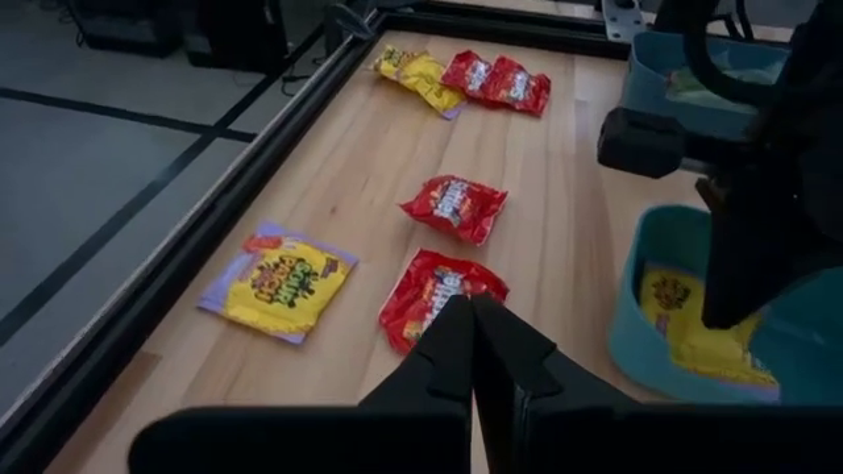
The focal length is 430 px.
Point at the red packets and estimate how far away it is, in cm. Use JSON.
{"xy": [453, 208], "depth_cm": 30.7}
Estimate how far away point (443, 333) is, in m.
0.08
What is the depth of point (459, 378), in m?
0.07
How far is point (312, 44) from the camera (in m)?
2.39
